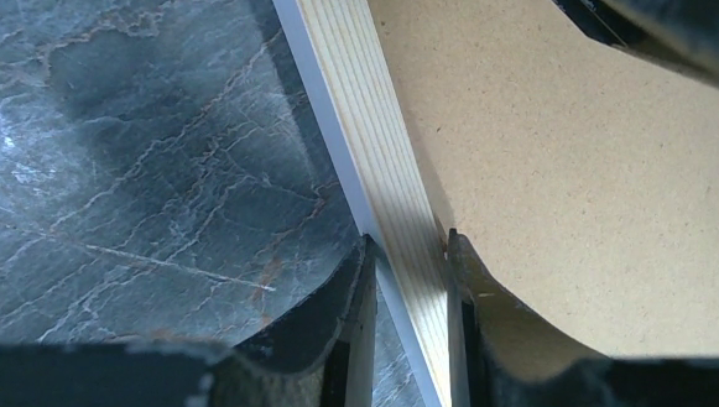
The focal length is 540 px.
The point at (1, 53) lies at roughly 11.3 cm from the camera.
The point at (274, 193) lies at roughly 14.3 cm from the camera.
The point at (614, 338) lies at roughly 20.7 cm from the camera.
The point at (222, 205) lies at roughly 13.9 cm from the camera.
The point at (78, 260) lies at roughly 13.1 cm from the camera.
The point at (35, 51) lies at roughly 11.5 cm from the camera.
